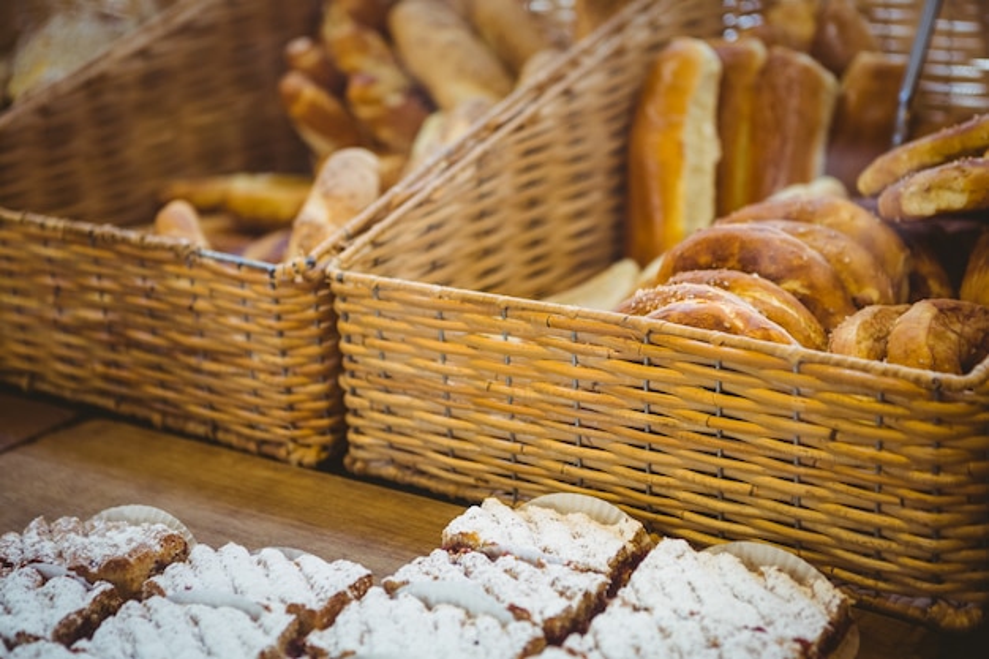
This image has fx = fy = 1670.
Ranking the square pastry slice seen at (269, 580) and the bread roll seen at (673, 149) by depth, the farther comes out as the bread roll.
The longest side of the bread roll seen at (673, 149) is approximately 15.0 cm.
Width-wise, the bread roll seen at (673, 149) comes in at 6.1 cm.
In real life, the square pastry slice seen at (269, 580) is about 10.5 cm long.
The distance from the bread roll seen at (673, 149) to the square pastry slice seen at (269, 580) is 45.1 cm.
